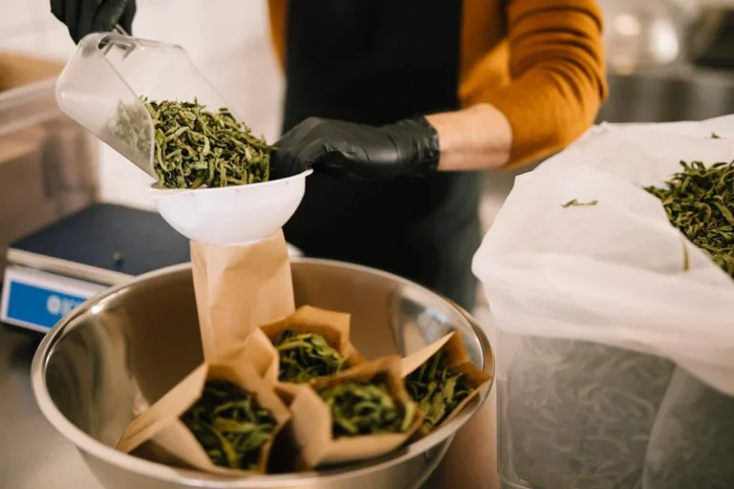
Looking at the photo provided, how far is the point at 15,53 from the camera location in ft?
3.83

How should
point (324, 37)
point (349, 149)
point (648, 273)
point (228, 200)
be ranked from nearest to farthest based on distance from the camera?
point (648, 273), point (228, 200), point (349, 149), point (324, 37)

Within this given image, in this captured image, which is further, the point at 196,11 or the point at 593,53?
the point at 196,11

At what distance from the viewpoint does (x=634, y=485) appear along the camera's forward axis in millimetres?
549

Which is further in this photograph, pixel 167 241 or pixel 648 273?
pixel 167 241

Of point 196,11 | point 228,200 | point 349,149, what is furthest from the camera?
point 196,11

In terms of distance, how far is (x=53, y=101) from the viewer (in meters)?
1.03

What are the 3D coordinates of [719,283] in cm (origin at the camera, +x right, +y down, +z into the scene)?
(24, 3, 48)

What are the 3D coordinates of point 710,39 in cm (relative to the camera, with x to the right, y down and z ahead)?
(103, -61, 211)

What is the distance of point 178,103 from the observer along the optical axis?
738mm

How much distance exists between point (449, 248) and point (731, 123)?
0.48 meters

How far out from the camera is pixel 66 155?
1.06 metres

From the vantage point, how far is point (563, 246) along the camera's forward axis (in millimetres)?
553

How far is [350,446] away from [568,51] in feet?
2.31

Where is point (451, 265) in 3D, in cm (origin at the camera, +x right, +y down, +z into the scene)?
(14, 3, 115)

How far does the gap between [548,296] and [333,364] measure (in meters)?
0.19

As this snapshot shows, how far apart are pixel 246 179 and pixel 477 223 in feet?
1.93

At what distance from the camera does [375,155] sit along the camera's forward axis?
782 millimetres

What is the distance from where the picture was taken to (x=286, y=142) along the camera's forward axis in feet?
2.48

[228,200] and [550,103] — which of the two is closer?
[228,200]

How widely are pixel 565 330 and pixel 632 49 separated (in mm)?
1857

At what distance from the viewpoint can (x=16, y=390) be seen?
2.55ft

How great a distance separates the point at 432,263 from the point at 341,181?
0.20 metres
